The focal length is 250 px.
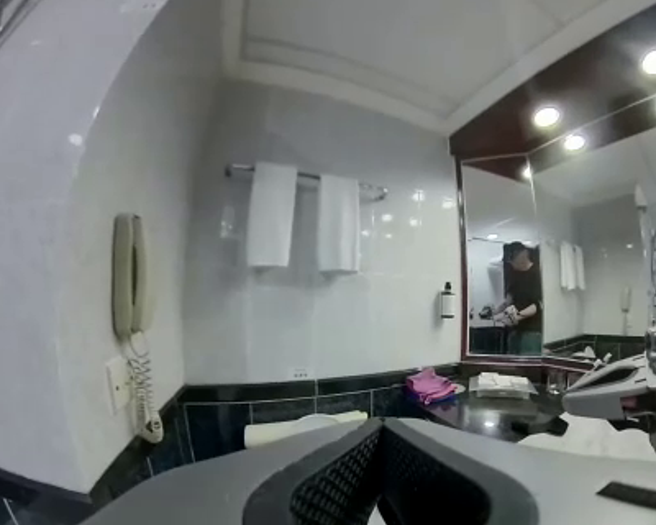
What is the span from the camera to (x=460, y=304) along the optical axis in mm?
1054

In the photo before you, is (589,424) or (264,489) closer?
(264,489)

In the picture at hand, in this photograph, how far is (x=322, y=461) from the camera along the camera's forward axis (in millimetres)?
66

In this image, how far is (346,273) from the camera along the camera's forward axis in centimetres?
85.4

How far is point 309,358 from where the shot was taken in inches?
33.92

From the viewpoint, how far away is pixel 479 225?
44.08 inches

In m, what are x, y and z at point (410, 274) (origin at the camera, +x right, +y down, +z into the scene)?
(0.349, 0.048, 1.013)

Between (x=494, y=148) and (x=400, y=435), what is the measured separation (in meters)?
1.449

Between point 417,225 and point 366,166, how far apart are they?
1.120 ft

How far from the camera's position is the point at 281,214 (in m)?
0.831

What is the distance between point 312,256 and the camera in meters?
0.924

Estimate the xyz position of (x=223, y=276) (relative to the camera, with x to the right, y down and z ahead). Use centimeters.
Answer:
(-35.4, 4.2, 84.2)

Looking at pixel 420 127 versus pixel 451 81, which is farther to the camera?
pixel 420 127

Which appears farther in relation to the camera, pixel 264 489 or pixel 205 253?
pixel 205 253

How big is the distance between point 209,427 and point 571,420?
3.956 feet

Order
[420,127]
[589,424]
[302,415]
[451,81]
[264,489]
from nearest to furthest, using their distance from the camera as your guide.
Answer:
1. [264,489]
2. [589,424]
3. [302,415]
4. [451,81]
5. [420,127]

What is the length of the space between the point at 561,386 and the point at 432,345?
0.598 m

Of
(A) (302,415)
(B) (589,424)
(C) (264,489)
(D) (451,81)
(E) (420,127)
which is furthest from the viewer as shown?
(E) (420,127)

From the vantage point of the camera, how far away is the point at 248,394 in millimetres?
792

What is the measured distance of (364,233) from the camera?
38.98 inches

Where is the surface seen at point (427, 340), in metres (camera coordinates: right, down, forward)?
(0.427, 0.340, 0.986)

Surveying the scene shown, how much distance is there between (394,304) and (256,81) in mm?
1126

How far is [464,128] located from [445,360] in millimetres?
1208
